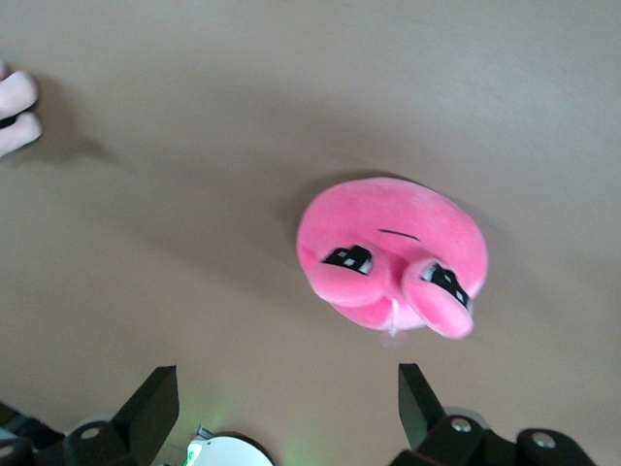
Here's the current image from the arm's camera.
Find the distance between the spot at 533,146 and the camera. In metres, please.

around 0.377 metres

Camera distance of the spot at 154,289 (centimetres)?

around 57.2 centimetres

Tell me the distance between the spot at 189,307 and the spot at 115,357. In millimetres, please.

around 205 millimetres

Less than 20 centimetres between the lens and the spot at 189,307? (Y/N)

N

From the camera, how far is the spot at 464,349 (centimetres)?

around 46.9 centimetres

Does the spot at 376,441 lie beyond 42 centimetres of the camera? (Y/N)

Y

